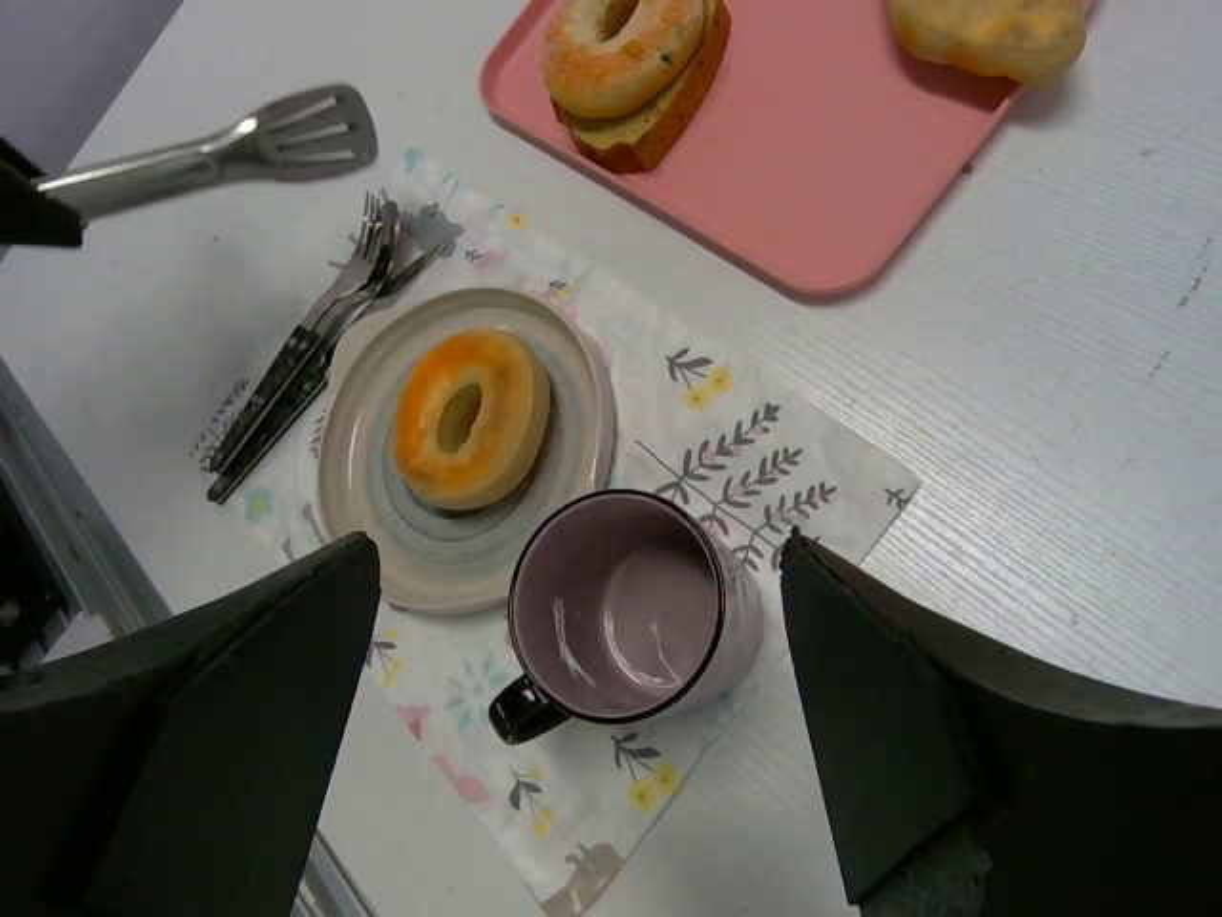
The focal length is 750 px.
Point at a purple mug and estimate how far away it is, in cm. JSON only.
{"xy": [631, 602], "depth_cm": 36.5}
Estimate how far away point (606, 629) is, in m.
0.36
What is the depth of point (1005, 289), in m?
0.34
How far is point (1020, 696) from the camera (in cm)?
7.3
